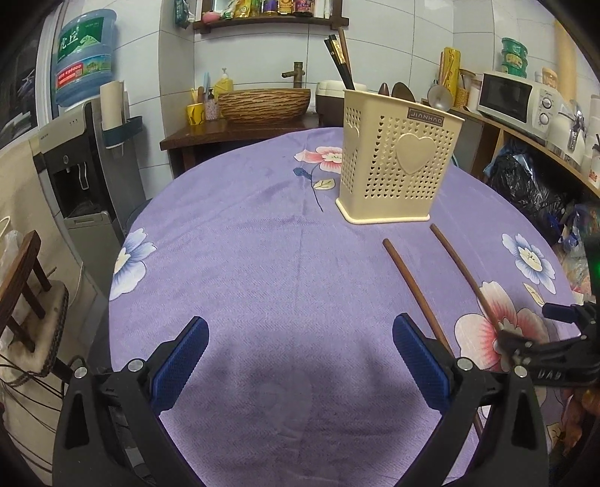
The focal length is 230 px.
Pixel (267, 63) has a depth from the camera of 0.871 meters.
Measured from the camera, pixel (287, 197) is 0.312 meters away.
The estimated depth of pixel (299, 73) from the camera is 0.863 meters.
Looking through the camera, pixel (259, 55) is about 0.834 meters away.
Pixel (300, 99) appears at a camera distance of 0.724 meters.
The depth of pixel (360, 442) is 0.103 meters.
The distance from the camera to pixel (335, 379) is 0.138 meters.
